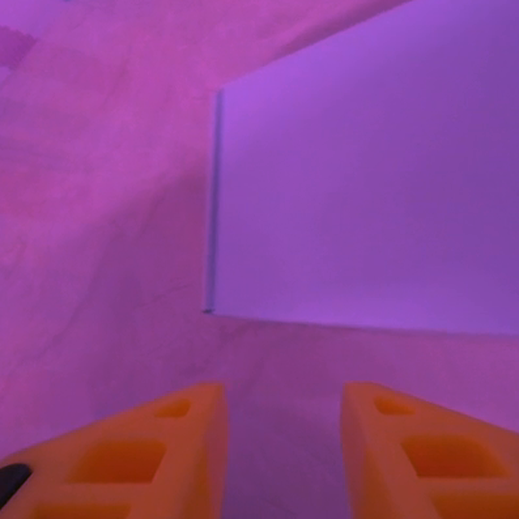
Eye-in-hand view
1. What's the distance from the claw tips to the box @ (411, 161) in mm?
88
